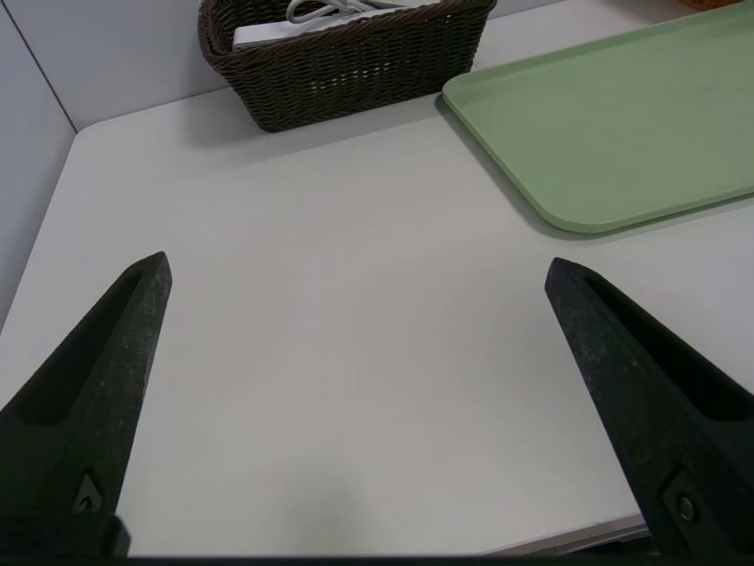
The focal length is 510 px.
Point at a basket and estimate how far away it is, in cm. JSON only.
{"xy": [368, 64], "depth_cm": 48.7}
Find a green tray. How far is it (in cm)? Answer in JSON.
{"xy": [651, 123], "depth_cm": 42.1}
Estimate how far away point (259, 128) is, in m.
0.542
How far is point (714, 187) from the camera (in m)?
0.354
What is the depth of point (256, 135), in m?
0.545
